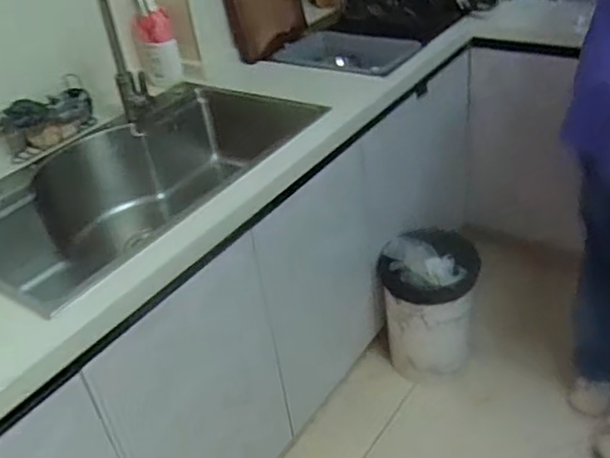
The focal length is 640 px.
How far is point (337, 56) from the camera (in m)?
1.794
